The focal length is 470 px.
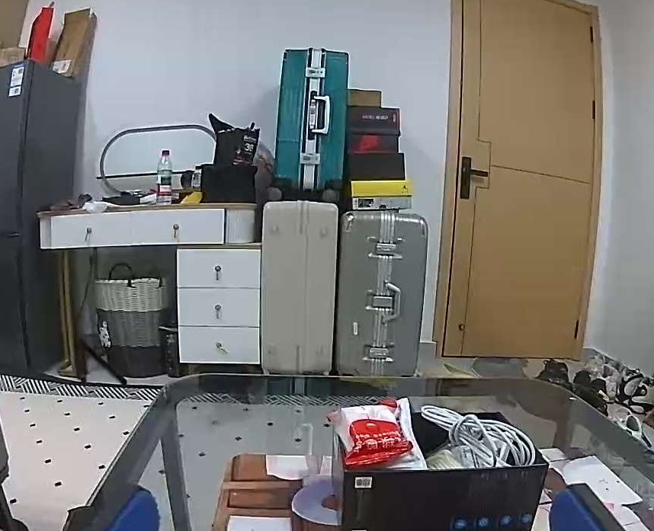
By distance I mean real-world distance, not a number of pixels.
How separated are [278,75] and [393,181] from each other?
844 millimetres

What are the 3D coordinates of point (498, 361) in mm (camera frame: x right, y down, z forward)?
(914, 492, 2337)

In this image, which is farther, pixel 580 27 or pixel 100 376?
pixel 580 27

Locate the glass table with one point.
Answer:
(176, 455)

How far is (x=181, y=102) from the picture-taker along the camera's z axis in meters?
2.184

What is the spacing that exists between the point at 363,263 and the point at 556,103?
1512 mm

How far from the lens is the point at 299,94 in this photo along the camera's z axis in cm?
179.4

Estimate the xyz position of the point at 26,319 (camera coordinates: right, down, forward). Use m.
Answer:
(-1.322, 0.175, 1.745)

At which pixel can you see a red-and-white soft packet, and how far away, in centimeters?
(378, 439), 35.0 centimeters

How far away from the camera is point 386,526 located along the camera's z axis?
1.077 feet

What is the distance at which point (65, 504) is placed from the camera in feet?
3.100

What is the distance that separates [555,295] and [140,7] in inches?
108.98

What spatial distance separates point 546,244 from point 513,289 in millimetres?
315

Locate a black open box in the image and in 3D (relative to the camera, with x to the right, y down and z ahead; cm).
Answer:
(439, 506), at (8.9, 18.9, 32.9)

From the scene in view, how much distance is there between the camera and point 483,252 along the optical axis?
7.690 feet

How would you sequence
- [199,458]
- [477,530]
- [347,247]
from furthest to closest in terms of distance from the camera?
[347,247] → [199,458] → [477,530]

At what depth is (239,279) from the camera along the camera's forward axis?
6.009 feet

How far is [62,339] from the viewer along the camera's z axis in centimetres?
197.6

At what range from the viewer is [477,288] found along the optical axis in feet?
7.750

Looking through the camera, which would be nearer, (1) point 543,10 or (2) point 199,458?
(2) point 199,458
